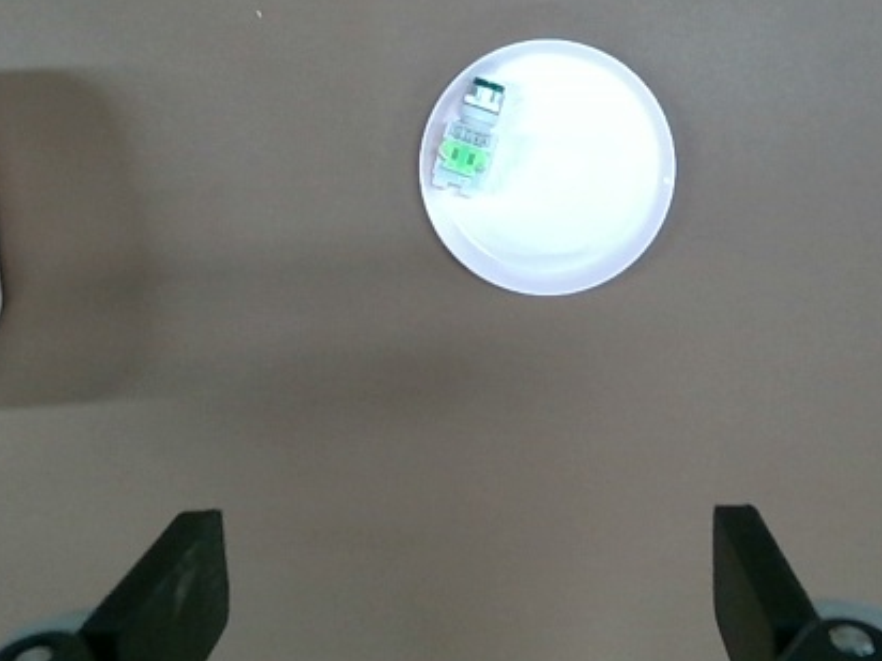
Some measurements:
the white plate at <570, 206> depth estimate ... 61 centimetres
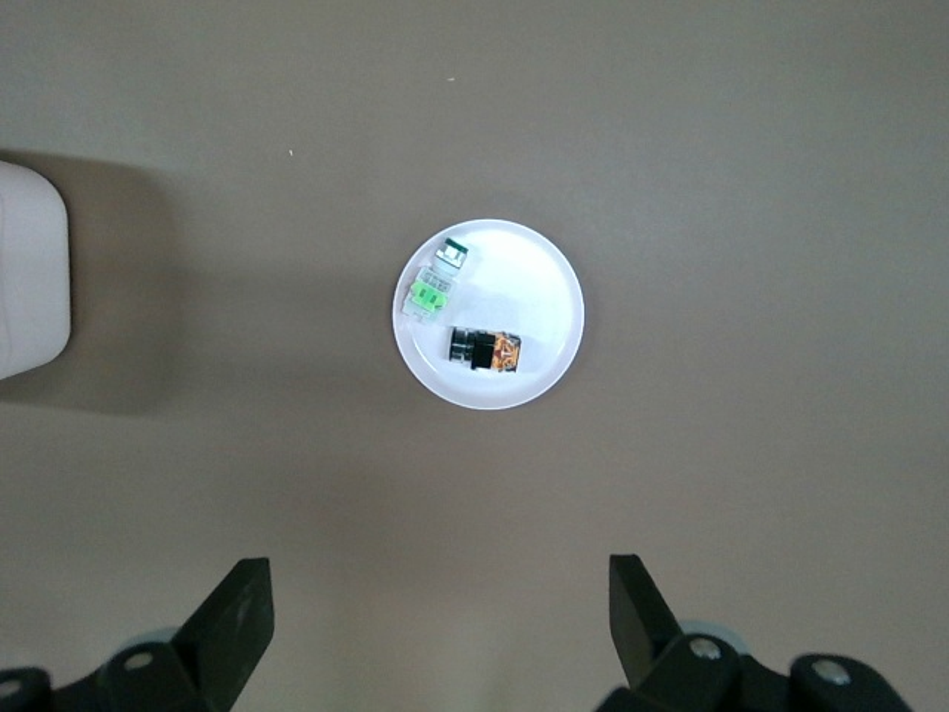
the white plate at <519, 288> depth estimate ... 56 centimetres
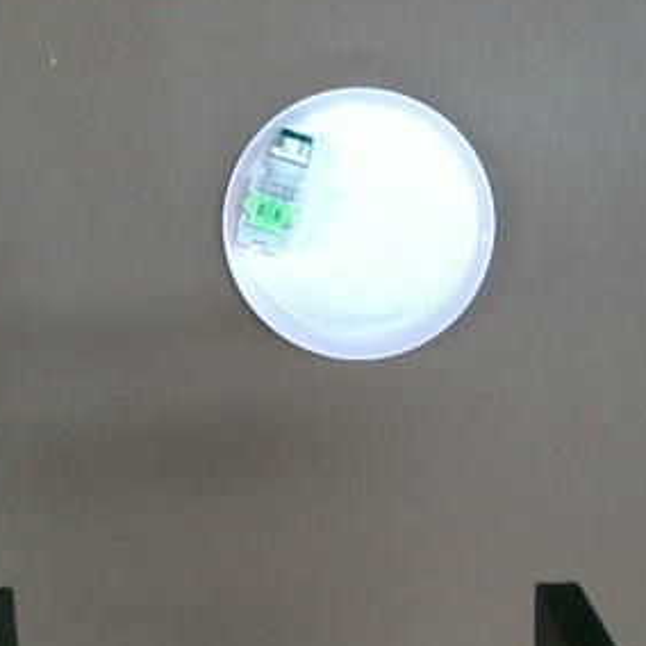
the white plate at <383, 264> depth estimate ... 61 centimetres
